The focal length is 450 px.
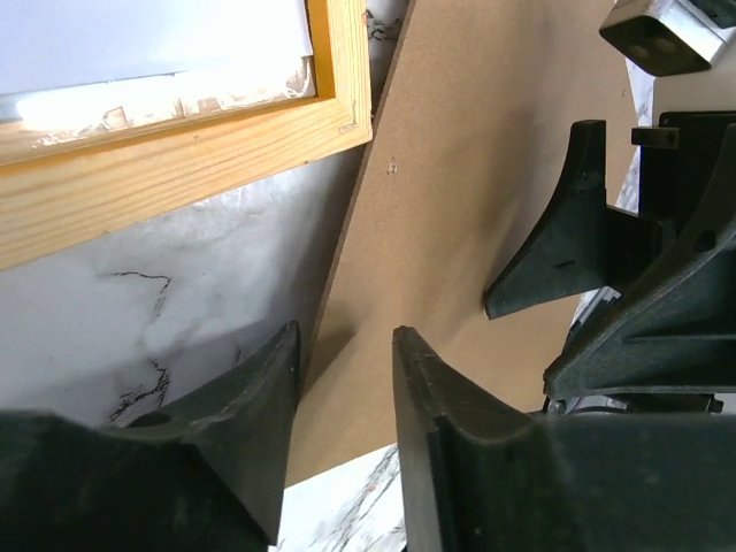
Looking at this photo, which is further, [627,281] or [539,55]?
[627,281]

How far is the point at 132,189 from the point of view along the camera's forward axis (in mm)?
88

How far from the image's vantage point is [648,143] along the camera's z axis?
8.89 inches

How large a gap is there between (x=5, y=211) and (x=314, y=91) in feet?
0.25

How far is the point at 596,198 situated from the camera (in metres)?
0.25

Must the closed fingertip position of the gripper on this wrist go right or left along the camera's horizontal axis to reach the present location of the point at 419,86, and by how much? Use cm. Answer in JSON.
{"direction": "right", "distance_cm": 2.3}

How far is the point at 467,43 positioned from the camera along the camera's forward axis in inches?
6.68

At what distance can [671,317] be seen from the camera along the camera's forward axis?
0.18 m

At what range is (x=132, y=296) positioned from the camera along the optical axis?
11.0 cm

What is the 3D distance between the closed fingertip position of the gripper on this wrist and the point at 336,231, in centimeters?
3.9

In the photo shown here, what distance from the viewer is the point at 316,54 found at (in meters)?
0.12

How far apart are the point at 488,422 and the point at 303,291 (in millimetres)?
97

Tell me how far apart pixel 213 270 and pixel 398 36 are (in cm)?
10.4

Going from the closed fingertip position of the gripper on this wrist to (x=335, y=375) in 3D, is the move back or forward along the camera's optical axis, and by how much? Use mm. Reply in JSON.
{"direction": "forward", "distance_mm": 25}

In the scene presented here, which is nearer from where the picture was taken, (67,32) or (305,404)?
(67,32)

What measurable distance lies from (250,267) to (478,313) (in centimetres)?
16.9

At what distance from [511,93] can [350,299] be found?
127 mm

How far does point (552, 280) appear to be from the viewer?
26.5cm

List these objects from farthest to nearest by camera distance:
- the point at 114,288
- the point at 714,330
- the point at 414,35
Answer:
the point at 714,330
the point at 414,35
the point at 114,288

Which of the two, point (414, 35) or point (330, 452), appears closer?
point (414, 35)

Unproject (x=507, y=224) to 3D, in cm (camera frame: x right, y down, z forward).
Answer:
(7.9, -3.3, 25.9)

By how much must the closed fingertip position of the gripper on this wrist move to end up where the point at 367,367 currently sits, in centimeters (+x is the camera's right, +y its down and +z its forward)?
(0.5, 1.8, 4.2)

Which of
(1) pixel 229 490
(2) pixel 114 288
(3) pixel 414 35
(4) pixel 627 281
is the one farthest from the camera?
(4) pixel 627 281

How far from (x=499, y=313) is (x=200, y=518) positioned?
0.756 feet

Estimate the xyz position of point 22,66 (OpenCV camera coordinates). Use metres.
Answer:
(-0.061, -0.038, 0.078)

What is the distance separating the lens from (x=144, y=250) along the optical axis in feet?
0.36

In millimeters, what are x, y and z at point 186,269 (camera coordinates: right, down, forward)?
(-49, -3, 120)
